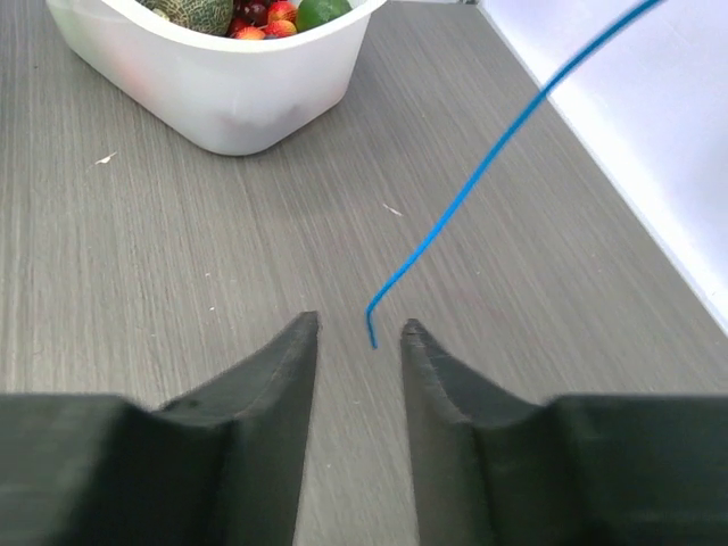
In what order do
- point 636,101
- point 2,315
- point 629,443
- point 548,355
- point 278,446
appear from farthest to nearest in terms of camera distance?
point 636,101, point 548,355, point 2,315, point 278,446, point 629,443

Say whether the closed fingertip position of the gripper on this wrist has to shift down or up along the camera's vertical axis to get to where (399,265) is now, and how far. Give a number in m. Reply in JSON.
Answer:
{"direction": "up", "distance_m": 0.025}

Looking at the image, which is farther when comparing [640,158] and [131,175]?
[640,158]

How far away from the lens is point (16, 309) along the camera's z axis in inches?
13.49

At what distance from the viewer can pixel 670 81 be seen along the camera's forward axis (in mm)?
543

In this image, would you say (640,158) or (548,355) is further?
(640,158)

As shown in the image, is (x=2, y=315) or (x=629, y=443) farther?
(x=2, y=315)

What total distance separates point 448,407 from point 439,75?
2.138ft

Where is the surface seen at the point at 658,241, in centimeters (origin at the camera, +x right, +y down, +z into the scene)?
(36.7, -3.9, 55.3)

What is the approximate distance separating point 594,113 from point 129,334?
66.2cm

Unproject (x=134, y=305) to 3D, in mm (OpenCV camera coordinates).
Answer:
(-190, 27, 365)

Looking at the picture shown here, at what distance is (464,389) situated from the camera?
0.282 ft

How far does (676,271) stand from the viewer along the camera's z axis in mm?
530

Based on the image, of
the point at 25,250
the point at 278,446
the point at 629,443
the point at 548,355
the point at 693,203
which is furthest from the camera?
the point at 693,203

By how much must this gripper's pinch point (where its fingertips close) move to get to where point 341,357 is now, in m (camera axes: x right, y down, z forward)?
(-0.018, 0.055, 0.231)

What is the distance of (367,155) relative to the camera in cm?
51.9

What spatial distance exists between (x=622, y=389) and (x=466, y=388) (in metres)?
0.418

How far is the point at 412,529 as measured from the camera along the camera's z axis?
32.2 centimetres

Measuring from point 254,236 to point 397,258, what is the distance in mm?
142

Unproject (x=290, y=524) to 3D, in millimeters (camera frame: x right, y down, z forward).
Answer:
(-18, 60, 105)

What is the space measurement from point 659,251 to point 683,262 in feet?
0.120

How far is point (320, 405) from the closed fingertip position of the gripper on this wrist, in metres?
0.226

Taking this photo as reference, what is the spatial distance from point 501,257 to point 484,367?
0.133 metres

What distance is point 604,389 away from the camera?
0.421 meters

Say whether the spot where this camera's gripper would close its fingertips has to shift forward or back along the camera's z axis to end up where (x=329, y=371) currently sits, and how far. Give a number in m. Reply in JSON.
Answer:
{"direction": "forward", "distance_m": 0.222}

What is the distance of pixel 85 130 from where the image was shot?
450mm

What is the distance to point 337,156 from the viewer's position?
19.99 inches
